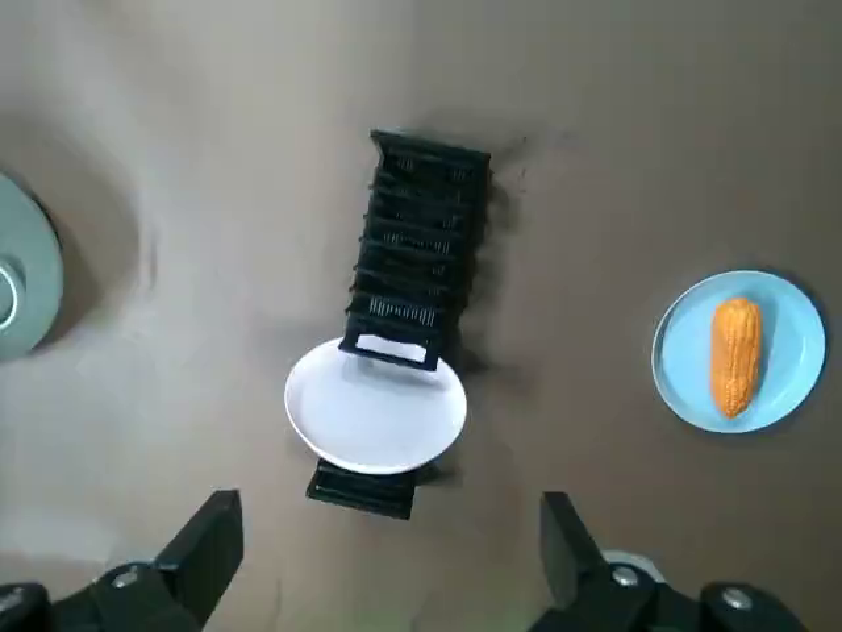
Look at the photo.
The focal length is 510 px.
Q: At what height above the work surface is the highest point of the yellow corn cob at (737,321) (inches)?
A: 1.9
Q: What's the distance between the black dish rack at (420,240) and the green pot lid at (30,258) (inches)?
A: 17.1
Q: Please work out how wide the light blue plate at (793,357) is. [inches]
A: 7.4
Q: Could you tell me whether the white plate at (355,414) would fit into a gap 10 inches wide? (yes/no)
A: yes
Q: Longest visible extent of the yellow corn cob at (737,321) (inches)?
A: 5.1
